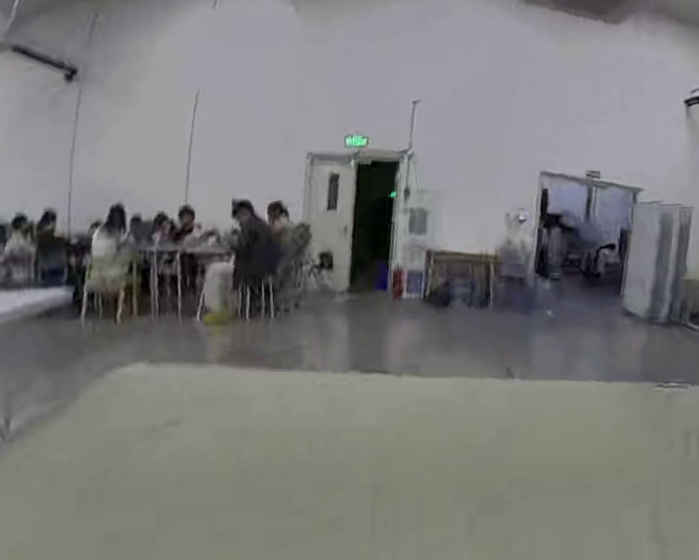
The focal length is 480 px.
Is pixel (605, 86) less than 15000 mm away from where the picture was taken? yes
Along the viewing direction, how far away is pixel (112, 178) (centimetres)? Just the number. 770.2
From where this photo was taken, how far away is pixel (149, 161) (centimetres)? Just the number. 761.6
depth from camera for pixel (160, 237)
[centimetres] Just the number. 576.9
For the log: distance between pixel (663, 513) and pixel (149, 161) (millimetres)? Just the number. 8376
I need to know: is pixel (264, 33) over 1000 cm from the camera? no
